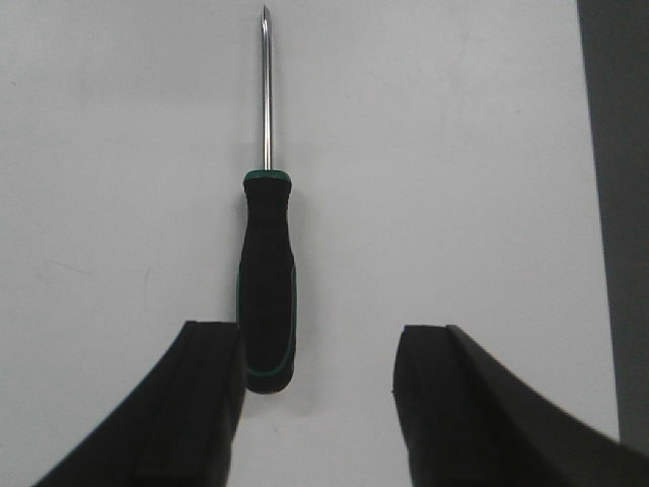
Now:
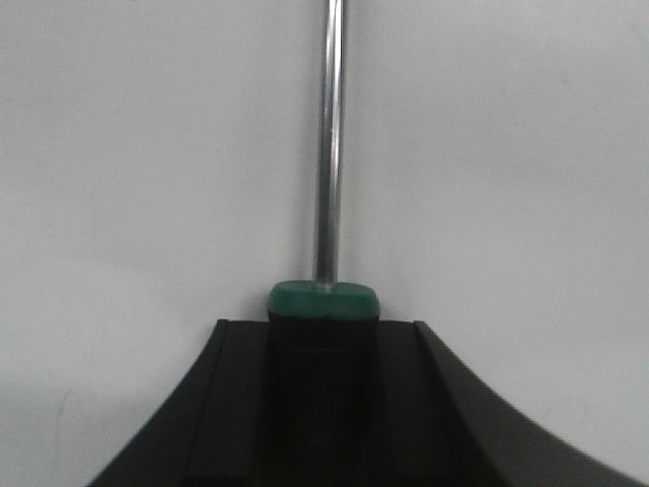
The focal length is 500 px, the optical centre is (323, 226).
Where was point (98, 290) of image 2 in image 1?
[152, 221]
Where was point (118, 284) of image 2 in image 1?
[161, 217]
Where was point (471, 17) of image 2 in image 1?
[293, 80]
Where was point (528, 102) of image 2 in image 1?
[325, 108]
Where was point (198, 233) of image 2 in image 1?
[193, 187]
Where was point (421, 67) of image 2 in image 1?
[277, 102]
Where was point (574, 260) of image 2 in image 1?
[362, 168]
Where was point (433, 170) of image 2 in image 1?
[292, 142]
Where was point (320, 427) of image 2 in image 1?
[258, 241]
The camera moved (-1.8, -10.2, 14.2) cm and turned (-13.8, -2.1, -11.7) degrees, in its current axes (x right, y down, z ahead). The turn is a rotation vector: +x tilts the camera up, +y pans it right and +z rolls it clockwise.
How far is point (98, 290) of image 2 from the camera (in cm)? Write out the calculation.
Same point in image 1: (152, 221)
Lens distortion: small
Without the rotation = (152, 221) rotated by (13.8, 2.1, 11.7) degrees = (183, 65)
Disparity in y = 65 − 290 = -225 px
Pixels from centre = 65 − 226 = -161 px
Depth = (focal length × move down − pixels from centre × move ahead) / disparity = (500 × (-10.2) − (-161) × 14.2) / (-225) = (-5100 − (-2286.2)) / (-225) = -2813.8 / (-225) = 12.5 cm
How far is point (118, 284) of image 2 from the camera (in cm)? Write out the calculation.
Same point in image 1: (161, 217)
Lens distortion: small
Without the rotation = (161, 217) rotated by (13.8, 2.1, 11.7) degrees = (193, 63)
Disparity in y = 63 − 284 = -221 px
Pixels from centre = 63 − 226 = -163 px
Depth = (focal length × move down − pixels from centre × move ahead) / disparity = (500 × (-10.2) − (-163) × 14.2) / (-221) = (-5100 − (-2314.6)) / (-221) = -2785.4 / (-221) = 12.6 cm
